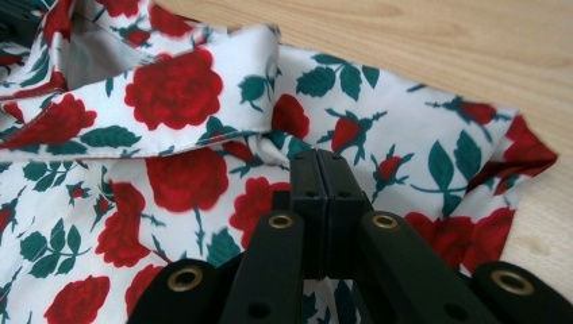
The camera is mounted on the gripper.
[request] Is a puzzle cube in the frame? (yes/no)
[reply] No.
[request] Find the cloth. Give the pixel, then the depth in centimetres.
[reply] x=183, y=95, 11.1 cm
